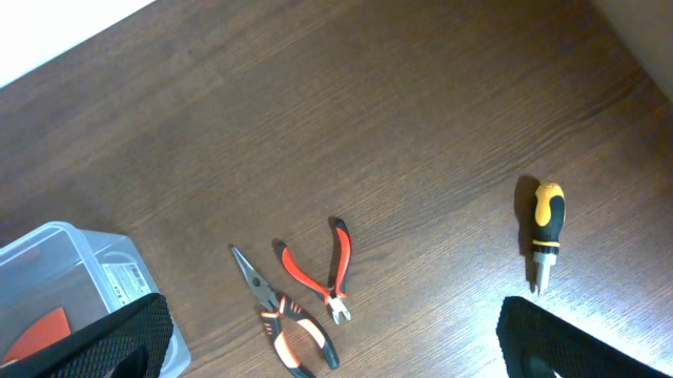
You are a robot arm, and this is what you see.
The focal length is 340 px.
Input: Assuming the camera doesn't move, which way should the container at pixel 74,269 be pushed sideways so it sits in the horizontal centre of the image?
Output: right
Input: The sticker at pixel 127,281 moves left: farther from gripper?
Output: Yes.
